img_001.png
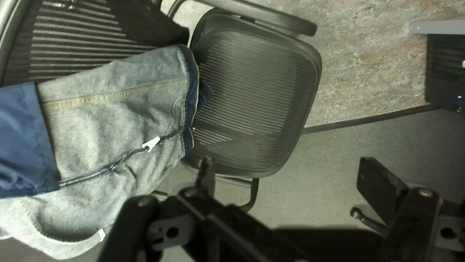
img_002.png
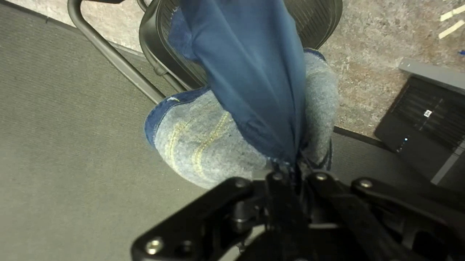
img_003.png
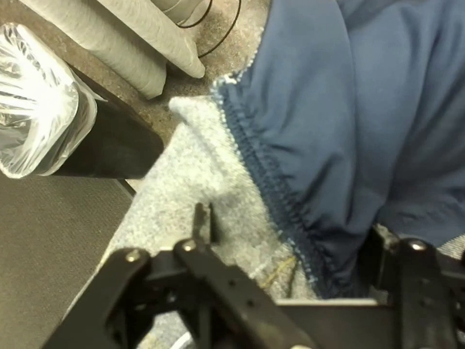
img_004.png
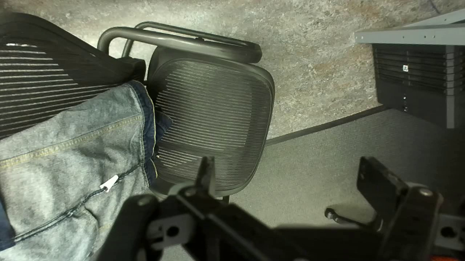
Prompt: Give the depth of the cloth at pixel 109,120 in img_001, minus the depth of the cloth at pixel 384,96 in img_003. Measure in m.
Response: 0.34 m

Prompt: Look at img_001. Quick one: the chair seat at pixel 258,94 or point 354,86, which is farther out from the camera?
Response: point 354,86

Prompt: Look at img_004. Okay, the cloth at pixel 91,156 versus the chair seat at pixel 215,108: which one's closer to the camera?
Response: the cloth

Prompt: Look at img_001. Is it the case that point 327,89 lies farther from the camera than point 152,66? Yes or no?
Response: yes

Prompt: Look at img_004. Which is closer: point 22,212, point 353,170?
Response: point 22,212

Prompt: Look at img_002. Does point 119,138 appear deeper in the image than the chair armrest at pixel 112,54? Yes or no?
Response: yes

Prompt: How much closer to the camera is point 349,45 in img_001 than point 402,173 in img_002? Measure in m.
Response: 0.26 m

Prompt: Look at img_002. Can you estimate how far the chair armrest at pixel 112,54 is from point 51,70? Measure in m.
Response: roughly 0.93 m

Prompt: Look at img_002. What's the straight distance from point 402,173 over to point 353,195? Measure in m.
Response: roughly 1.65 m

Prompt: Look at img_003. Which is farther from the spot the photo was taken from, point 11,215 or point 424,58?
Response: point 11,215

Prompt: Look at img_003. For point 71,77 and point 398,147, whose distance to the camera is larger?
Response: point 71,77

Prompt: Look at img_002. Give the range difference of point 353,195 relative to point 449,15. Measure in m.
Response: roughly -1.06 m

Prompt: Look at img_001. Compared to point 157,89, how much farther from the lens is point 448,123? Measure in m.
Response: roughly 0.78 m

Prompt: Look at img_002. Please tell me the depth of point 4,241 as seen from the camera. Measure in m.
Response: roughly 1.69 m

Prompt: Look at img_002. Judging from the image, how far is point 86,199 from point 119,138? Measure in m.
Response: roughly 0.48 m

